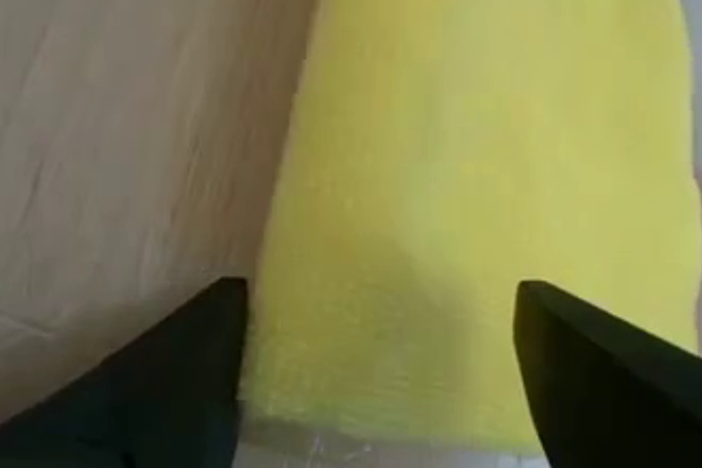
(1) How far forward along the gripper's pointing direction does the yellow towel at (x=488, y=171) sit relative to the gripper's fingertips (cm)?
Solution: Approximately 2.6 cm.
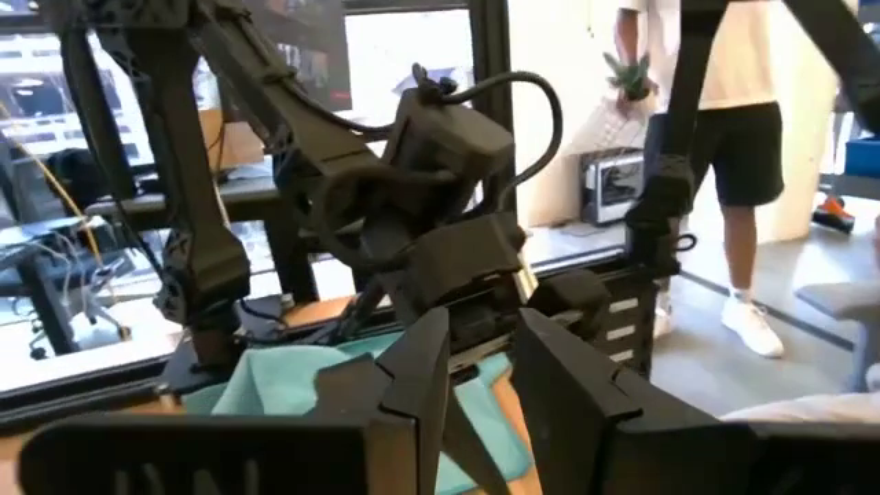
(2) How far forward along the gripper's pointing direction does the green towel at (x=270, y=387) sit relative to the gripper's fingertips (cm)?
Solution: Approximately 27.4 cm.
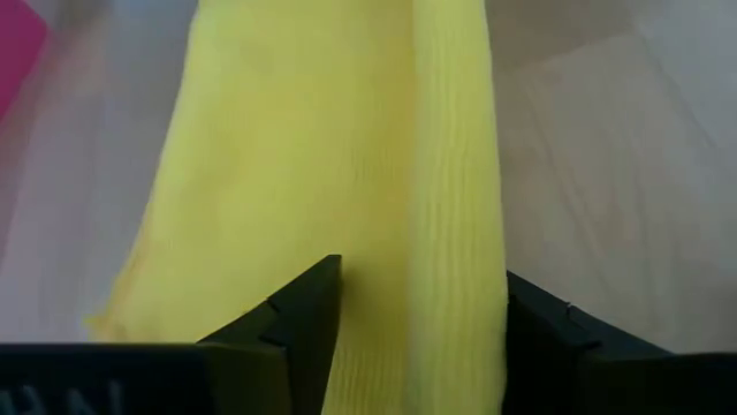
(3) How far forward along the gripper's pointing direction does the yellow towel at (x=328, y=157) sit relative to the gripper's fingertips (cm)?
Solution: Approximately 4.2 cm.
